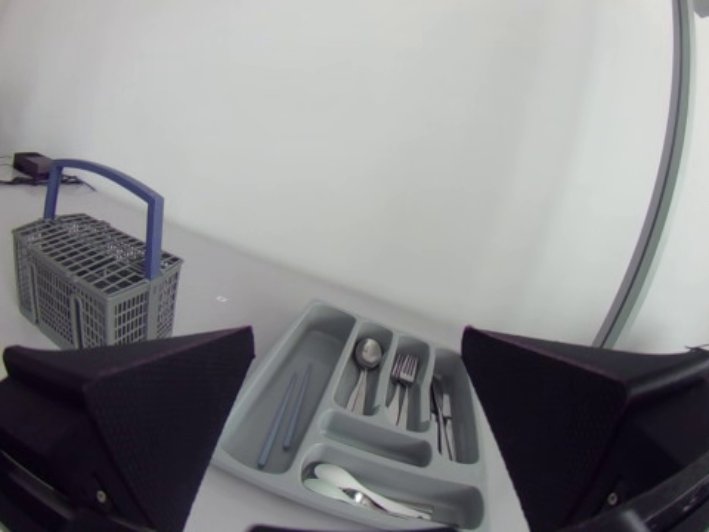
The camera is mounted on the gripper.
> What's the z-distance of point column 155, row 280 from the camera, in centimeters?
31.7 centimeters
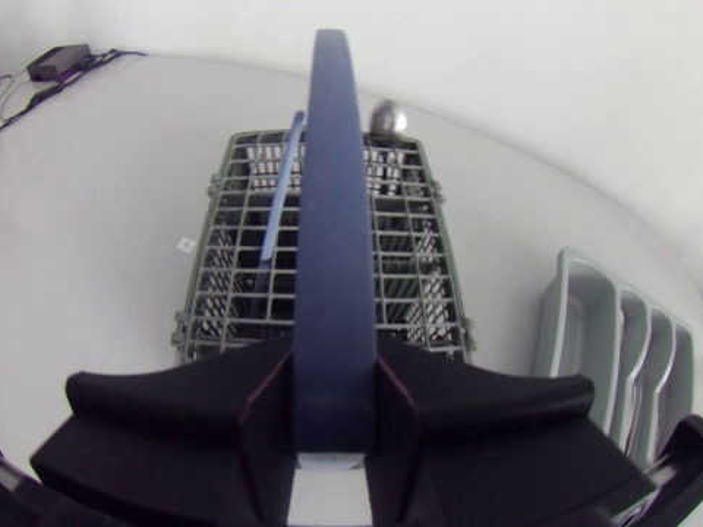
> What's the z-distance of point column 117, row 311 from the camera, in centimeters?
26.3 centimeters
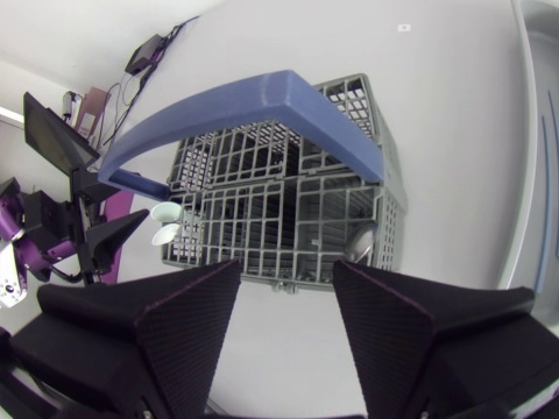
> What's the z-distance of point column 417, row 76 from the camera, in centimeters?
25.3 centimeters
